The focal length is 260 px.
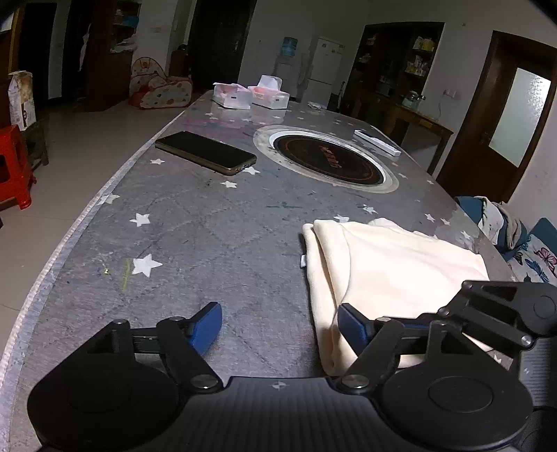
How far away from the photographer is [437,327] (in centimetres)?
8.2

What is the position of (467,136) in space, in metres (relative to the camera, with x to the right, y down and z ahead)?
(1.797, -1.033, 1.837)

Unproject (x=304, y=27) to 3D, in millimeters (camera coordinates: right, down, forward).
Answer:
(439, -3858, 3390)

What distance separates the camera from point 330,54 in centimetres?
346.6

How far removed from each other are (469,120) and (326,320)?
2.65 metres

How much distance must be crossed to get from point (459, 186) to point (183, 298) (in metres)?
2.82

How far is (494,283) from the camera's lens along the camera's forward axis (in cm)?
13.1

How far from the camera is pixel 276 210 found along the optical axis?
30.2cm

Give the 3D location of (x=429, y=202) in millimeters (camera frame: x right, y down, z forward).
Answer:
(311, -88, 469)

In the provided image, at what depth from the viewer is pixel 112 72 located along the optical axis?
2377mm

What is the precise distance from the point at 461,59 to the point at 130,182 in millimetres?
3082

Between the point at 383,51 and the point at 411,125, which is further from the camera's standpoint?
the point at 383,51

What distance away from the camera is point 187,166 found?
1.116 feet

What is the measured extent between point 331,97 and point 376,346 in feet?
16.33

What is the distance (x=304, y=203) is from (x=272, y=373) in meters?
0.22

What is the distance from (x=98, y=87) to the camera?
229.8 centimetres

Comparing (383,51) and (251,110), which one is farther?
(383,51)

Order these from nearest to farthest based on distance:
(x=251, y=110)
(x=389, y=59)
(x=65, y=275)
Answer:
(x=65, y=275)
(x=251, y=110)
(x=389, y=59)

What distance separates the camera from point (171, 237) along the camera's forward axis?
22.8cm

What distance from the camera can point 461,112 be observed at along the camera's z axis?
1.82 m

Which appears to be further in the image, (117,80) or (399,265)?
(117,80)

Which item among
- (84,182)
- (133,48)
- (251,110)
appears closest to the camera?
(251,110)

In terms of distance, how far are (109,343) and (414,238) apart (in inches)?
12.02
